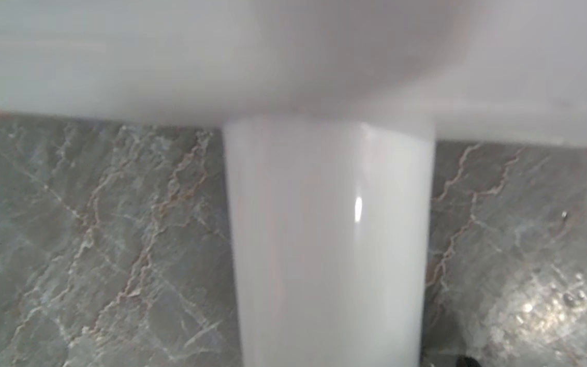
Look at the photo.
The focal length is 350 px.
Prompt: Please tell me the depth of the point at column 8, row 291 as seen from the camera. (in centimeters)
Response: about 13.0 cm

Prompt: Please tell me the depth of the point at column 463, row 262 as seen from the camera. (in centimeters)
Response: about 8.4 cm

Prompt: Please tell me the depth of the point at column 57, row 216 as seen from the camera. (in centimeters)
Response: about 12.1 cm

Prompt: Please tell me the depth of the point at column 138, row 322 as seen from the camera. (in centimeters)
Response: about 11.7 cm

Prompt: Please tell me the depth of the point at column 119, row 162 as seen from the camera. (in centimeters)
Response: about 11.2 cm

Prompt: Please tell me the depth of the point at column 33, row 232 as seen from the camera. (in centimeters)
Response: about 12.4 cm

